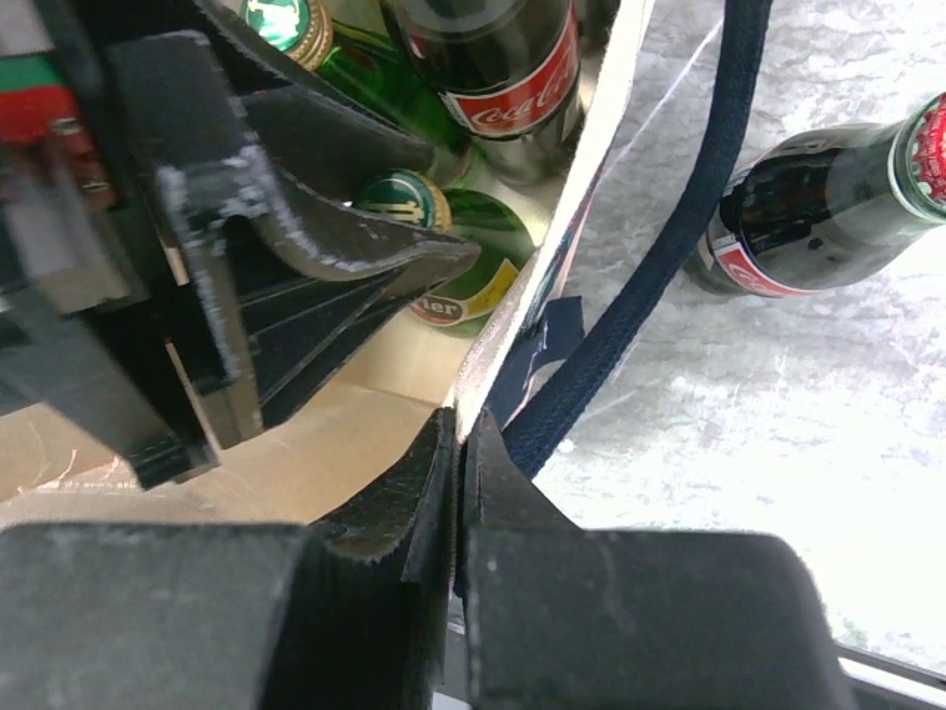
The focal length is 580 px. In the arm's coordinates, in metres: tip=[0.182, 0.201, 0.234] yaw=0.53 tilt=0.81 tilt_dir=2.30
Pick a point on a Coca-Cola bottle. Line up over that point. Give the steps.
Coca-Cola bottle: at (832, 203)
Spot straight below the gripper: (549, 355)
Offset right in the picture ≈ 0.094 m
Offset up in the picture ≈ 0.058 m
Picture right, in the arm's axes = (cos(yaw), sin(yaw)) = (cos(0.53), sin(0.53)) = (0.863, 0.506)
Picture up, in the arm's axes = (-sin(yaw), cos(yaw)) = (-0.506, 0.863)
Move = offset right × picture right + offset up × picture up = 0.094 × (0.863, 0.506) + 0.058 × (-0.506, 0.863) = (0.052, 0.098) m
New position = tip + move = (0.182, 0.201) + (0.052, 0.098) = (0.234, 0.299) m
Length of the move = √(0.052² + 0.098²) = 0.111 m
Lined up before the move (within 0.02 m)? 0.111 ≥ 0.02, so no
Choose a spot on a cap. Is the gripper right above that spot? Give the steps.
Cap: at (402, 195)
Spot straight below the gripper: (549, 355)
Offset right in the picture ≈ -0.020 m
Offset up in the picture ≈ 0.061 m
Picture right, in the arm's axes = (cos(yaw), sin(yaw)) = (cos(0.53), sin(0.53)) = (0.863, 0.506)
Picture up, in the arm's axes = (-sin(yaw), cos(yaw)) = (-0.506, 0.863)
Move = offset right × picture right + offset up × picture up = -0.020 × (0.863, 0.506) + 0.061 × (-0.506, 0.863) = (-0.048, 0.043) m
New position = tip + move = (0.182, 0.201) + (-0.048, 0.043) = (0.134, 0.244) m
Length of the move = √((-0.048)² + 0.043²) = 0.064 m
Lined up (within 0.02 m)? 0.064 ≥ 0.02, so no
